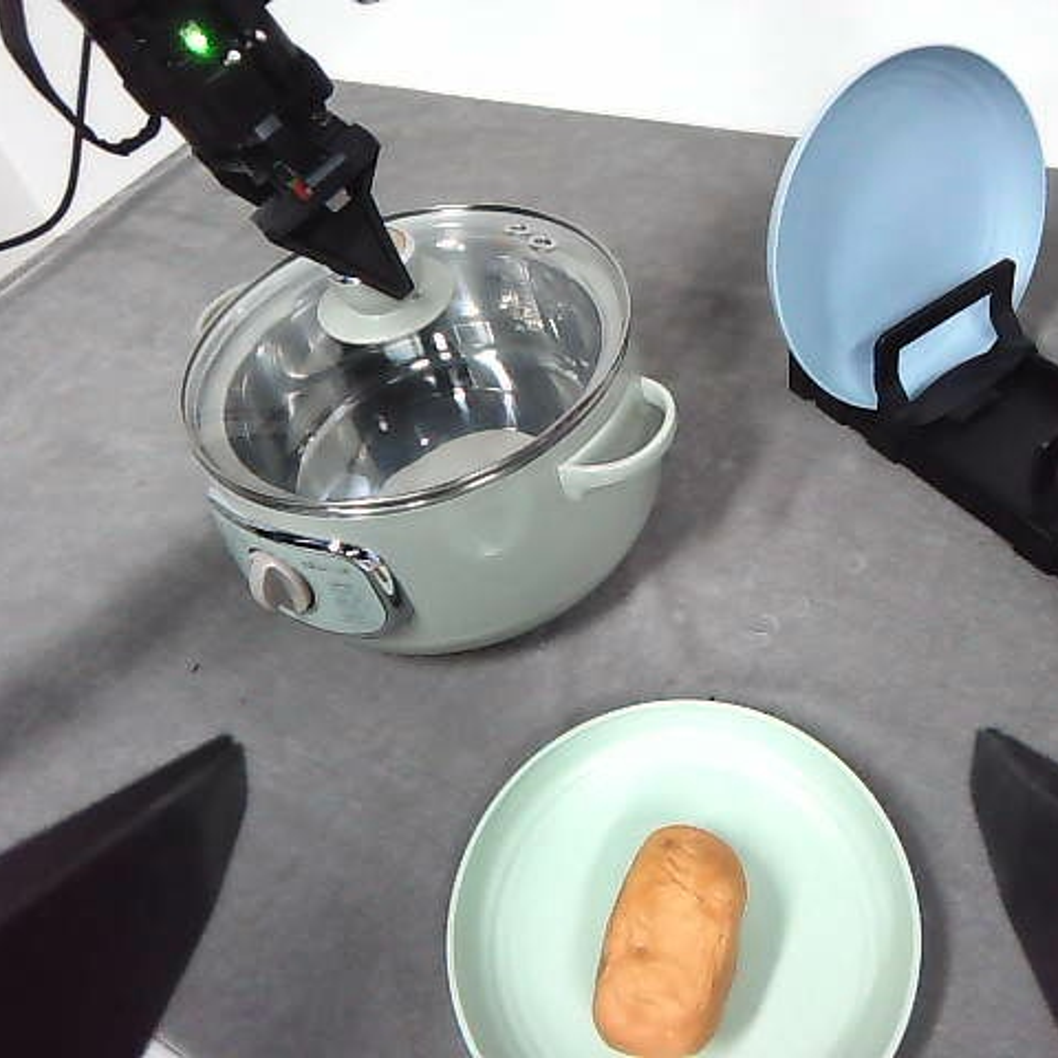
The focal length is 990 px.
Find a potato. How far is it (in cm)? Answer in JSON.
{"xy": [671, 931], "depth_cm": 39.1}
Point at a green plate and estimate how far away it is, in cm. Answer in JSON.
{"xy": [827, 957], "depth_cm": 42.3}
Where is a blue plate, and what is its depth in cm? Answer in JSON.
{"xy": [915, 177], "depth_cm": 58.8}
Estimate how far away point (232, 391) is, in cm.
54.3
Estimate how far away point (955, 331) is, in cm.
62.0
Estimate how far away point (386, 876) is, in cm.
48.2
